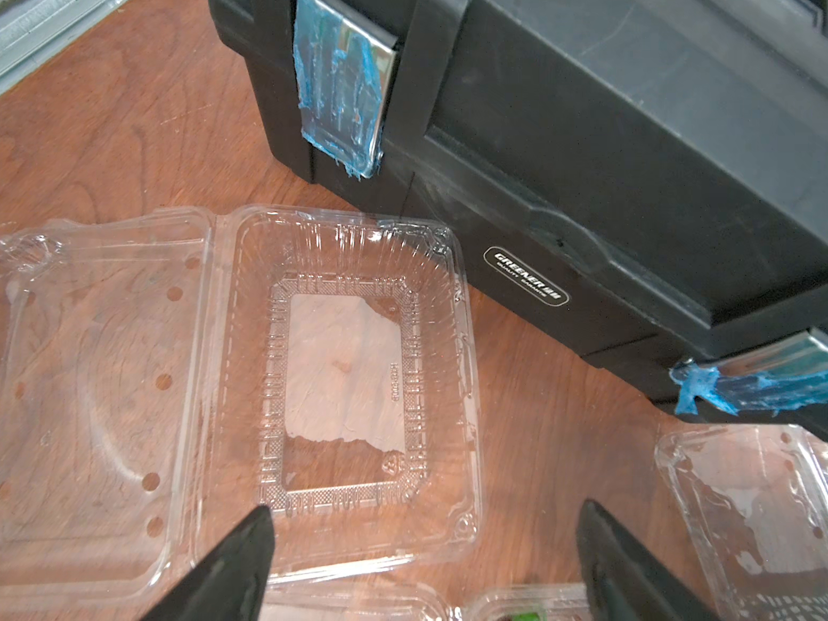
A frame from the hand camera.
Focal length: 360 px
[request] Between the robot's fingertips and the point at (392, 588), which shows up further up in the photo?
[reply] the robot's fingertips
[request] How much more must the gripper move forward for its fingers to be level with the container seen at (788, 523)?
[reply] 11.6 cm
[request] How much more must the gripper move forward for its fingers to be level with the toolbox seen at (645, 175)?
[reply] 8.3 cm
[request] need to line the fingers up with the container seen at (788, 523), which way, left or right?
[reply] right
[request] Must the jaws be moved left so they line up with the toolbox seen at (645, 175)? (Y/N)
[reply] N
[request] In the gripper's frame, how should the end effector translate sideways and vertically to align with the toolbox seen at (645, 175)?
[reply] 8.3 cm to the right and 6.8 cm up
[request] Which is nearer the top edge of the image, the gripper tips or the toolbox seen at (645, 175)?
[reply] the toolbox seen at (645, 175)
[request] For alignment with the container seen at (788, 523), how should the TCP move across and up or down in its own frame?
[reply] 28.2 cm to the right and 18.2 cm down
